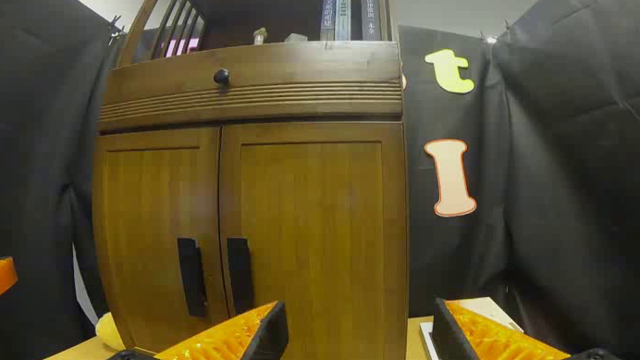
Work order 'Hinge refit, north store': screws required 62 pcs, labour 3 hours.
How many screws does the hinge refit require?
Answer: The hinge refit requires 62 screws.
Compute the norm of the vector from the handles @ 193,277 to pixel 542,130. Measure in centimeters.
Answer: Approximately 112.4 centimeters
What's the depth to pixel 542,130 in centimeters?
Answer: Approximately 82.0 centimeters
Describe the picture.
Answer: A wooden cabinet with two doors, a drawer and an upper shelf holding books stands in front of black sheeting with cutout letters on it, and orange gripper fingers show at the bottom.
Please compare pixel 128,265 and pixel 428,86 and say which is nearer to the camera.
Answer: Pixel 128,265
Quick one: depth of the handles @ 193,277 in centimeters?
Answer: Approximately 41.8 centimeters
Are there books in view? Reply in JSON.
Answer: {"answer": "yes"}
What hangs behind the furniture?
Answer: Black fabric or sheeting
